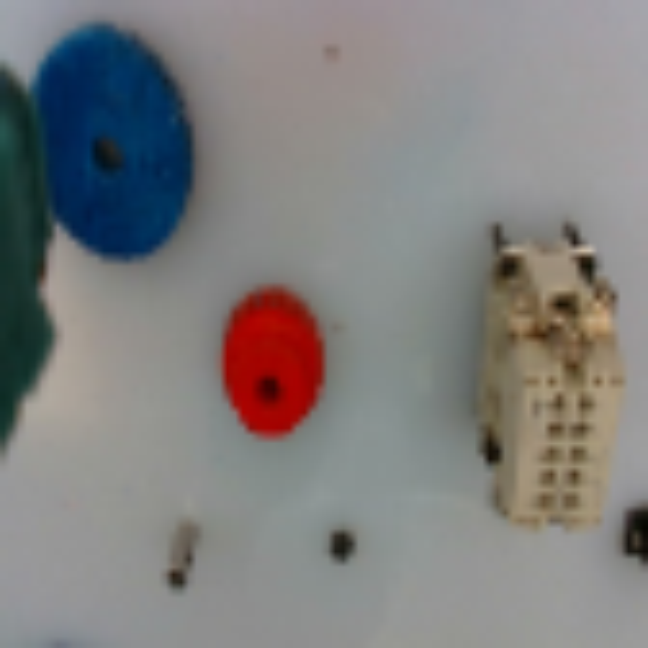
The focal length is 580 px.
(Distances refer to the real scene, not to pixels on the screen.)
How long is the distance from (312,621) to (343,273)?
0.899 feet

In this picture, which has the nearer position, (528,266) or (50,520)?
(528,266)

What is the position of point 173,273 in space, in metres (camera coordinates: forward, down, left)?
(0.348, -0.032, 0.094)

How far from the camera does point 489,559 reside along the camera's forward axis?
386 millimetres

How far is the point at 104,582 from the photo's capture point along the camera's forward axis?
437mm

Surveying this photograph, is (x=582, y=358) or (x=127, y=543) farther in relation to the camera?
(x=127, y=543)

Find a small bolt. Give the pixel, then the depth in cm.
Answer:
[189, 559], 40.6 cm

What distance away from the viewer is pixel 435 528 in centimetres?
38.2

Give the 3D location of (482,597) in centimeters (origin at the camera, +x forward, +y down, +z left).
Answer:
(39.9, 20.4, -11.6)

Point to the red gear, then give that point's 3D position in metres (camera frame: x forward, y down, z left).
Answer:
[273, 358], at (0.336, 0.019, 0.031)

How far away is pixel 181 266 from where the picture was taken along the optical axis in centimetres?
34.6

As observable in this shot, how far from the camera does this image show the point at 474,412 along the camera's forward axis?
0.36m

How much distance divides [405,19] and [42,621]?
1.837 ft

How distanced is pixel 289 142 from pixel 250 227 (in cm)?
5.4

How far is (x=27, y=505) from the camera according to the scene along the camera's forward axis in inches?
16.58

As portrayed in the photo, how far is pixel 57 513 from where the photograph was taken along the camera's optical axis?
1.374ft

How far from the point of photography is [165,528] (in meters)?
0.41

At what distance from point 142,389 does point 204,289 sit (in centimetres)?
8.5
